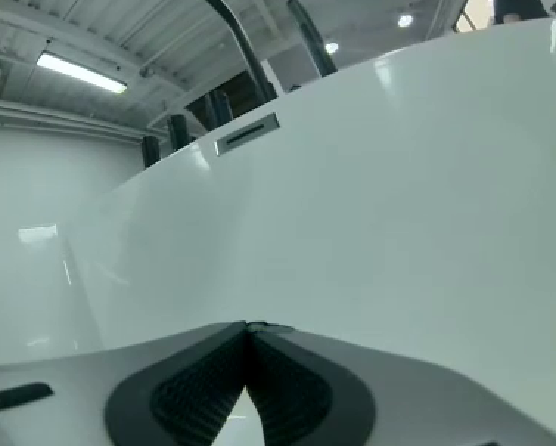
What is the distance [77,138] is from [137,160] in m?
1.226

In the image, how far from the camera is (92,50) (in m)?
1.517

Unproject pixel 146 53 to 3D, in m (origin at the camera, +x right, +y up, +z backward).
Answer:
(-1.621, 2.183, -2.095)

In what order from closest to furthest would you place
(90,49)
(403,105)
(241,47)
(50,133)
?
(403,105) < (241,47) < (90,49) < (50,133)

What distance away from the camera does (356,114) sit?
10.46 inches

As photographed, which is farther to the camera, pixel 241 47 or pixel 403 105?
pixel 241 47

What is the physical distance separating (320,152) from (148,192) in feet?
1.113

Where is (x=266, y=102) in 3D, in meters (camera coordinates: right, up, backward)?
(-0.016, 0.200, -0.341)

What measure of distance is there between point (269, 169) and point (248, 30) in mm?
3247

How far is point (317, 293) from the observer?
0.288 meters

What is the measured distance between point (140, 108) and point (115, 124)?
509 mm

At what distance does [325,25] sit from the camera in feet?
7.952

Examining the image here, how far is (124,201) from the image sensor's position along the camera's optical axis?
1.401 ft

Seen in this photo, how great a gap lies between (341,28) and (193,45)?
2.053 meters

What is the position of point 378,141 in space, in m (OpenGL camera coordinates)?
(0.126, 0.099, -0.258)

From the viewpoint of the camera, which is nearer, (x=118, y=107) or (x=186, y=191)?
(x=186, y=191)

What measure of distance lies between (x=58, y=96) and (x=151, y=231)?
11.834 ft

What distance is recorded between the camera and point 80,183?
2.542m

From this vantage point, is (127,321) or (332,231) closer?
(332,231)

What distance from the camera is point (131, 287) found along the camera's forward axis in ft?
1.393

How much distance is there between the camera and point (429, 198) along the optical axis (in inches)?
9.46

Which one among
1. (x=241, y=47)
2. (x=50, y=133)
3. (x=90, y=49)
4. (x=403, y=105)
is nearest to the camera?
(x=403, y=105)

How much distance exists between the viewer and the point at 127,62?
1.939 metres
